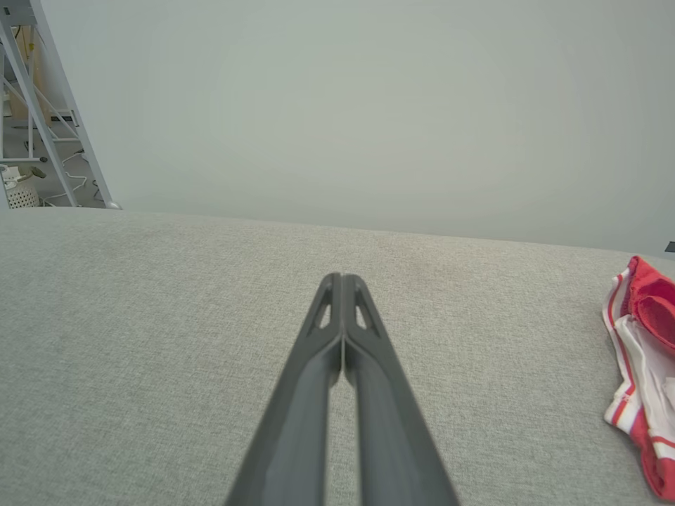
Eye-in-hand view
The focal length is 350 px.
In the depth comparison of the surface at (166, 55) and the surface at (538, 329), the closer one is the surface at (538, 329).
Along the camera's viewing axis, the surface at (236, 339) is 0.276 m out.
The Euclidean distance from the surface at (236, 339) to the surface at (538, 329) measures 0.249 m.
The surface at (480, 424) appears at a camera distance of 0.217 m.
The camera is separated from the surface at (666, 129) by 0.491 m.
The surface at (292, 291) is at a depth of 0.326 m.
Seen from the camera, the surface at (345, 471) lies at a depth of 0.194 m.
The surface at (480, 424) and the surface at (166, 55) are 0.714 m apart.
